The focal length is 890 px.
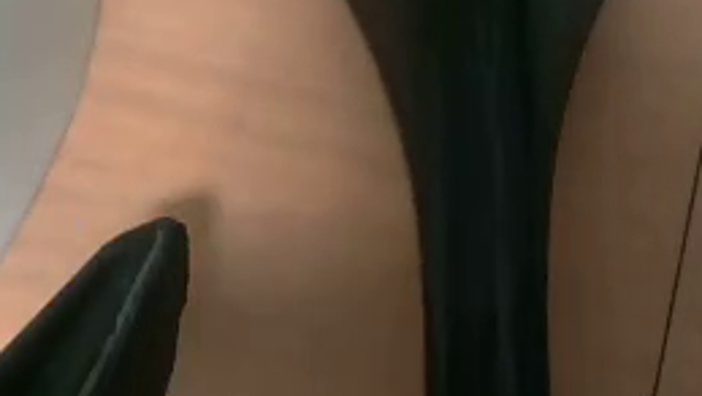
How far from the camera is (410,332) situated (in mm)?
136

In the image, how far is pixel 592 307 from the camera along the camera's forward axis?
0.13 m

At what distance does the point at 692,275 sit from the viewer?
0.423ft

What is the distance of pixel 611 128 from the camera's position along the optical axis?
0.14 metres

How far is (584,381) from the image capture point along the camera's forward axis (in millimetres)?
128

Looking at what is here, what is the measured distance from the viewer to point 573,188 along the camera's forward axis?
0.450 feet

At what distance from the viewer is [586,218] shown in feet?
0.44

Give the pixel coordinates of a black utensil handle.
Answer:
[472, 302]

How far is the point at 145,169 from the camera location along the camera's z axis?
0.15 meters
